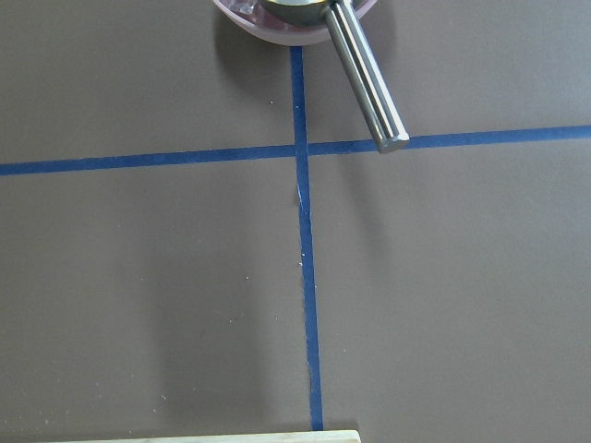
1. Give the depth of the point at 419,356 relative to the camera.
Around 35.0 cm.
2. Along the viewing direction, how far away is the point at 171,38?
Around 35.7 cm.
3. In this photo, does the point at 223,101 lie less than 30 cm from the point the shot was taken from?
Nope.
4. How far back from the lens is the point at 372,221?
Around 35.1 cm.
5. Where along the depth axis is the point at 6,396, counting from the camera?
Around 36.4 cm.
